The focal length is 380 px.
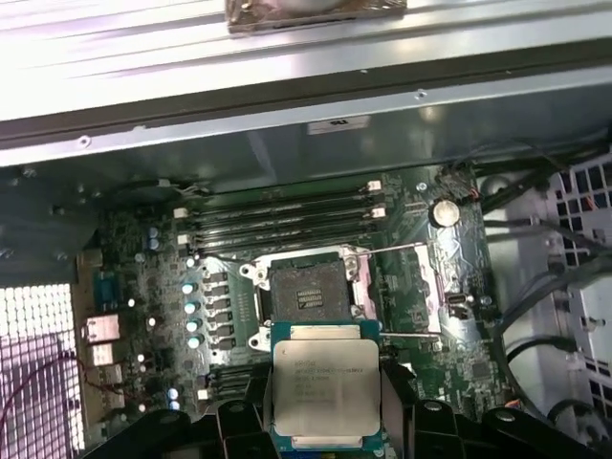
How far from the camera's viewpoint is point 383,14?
0.33 m

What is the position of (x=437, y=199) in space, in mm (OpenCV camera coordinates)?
(104, -27, 295)

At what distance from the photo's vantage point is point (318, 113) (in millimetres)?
153

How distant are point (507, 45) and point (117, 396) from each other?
42.4cm

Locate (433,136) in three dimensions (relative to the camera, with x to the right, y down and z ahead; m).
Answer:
(0.079, -0.059, 0.229)

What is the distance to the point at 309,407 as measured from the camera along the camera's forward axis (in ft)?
0.50

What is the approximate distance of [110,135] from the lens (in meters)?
0.15

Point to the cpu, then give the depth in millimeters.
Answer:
[326, 392], 153 millimeters

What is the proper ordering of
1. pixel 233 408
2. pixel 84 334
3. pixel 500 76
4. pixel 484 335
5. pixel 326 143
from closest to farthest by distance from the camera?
pixel 233 408
pixel 500 76
pixel 326 143
pixel 84 334
pixel 484 335

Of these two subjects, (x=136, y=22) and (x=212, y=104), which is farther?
(x=136, y=22)

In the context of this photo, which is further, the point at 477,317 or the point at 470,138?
the point at 477,317

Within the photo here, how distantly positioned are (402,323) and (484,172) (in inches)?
5.62

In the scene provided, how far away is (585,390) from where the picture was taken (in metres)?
0.30

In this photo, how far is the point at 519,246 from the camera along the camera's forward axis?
30.9cm

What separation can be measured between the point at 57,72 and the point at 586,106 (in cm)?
39.9

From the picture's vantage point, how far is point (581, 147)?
0.29m

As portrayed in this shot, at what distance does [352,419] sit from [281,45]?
306 millimetres

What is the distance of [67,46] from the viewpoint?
334mm
